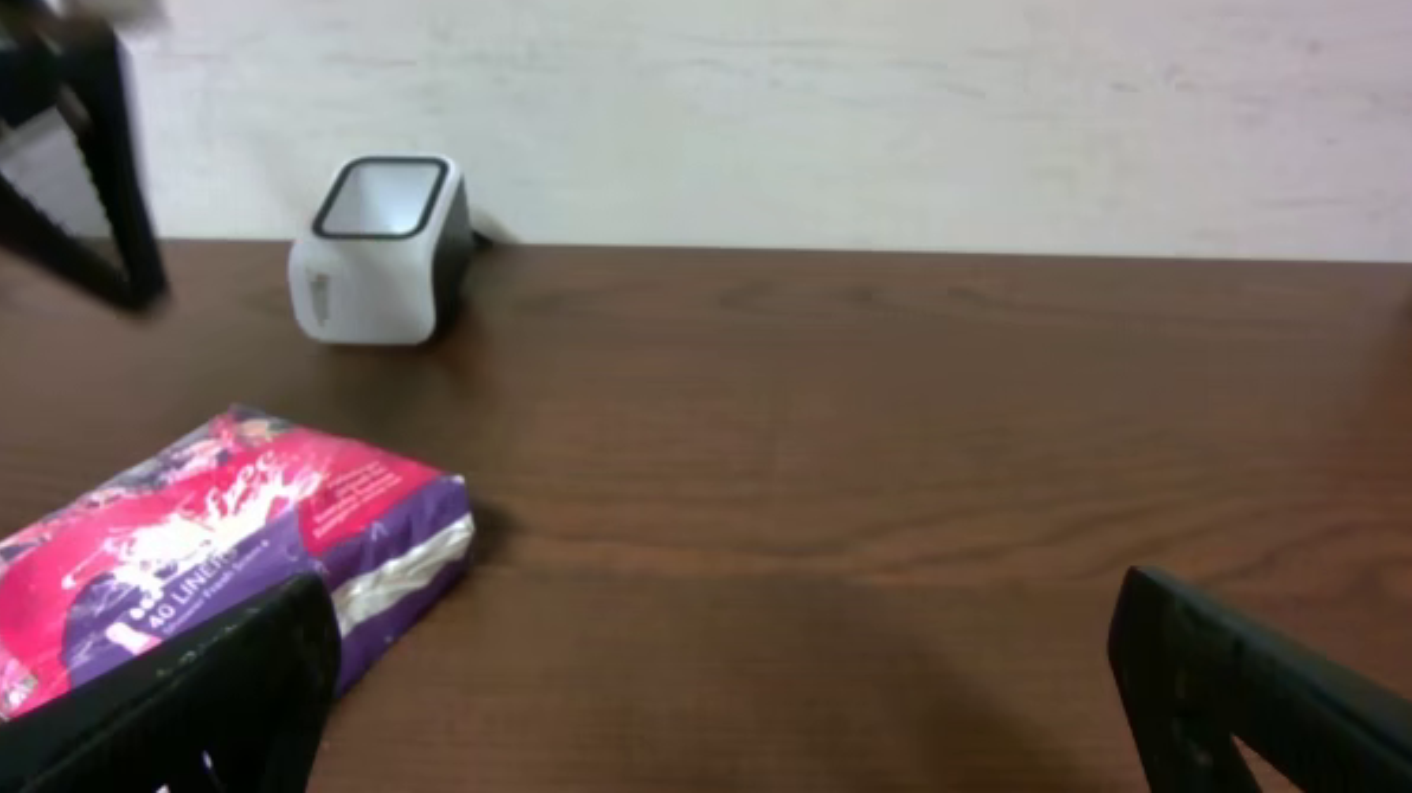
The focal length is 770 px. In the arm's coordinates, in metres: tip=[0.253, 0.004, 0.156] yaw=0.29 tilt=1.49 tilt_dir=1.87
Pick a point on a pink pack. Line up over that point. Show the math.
Pink pack: pixel (264, 500)
Going straight down, the gripper lands: below the picture
Gap right in the picture ≈ -0.157 m
Gap up in the picture ≈ 0.139 m
Picture right, in the arm's axes = (cos(yaw), sin(yaw)) = (cos(0.29), sin(0.29)) = (0.958, 0.286)
Picture up, in the arm's axes = (-sin(yaw), cos(yaw)) = (-0.286, 0.958)
Move = gap right * picture right + gap up * picture up = -0.157 * (0.958, 0.286) + 0.139 * (-0.286, 0.958) = (-0.190, 0.088) m
Target = tip + move = (0.253, 0.004) + (-0.190, 0.088) = (0.063, 0.092) m
Distance to move = sqrt((-0.190)^2 + 0.088^2) = 0.209 m
Lined up to begin with (within 0.02 m)? 0.209 >= 0.02, so no
